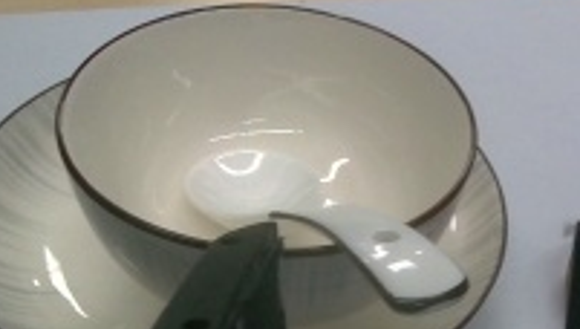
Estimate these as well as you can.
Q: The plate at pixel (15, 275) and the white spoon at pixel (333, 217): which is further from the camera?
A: plate
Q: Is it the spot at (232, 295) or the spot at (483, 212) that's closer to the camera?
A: spot at (232, 295)
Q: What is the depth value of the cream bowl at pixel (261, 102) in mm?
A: 219
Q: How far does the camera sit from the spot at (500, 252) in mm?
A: 194
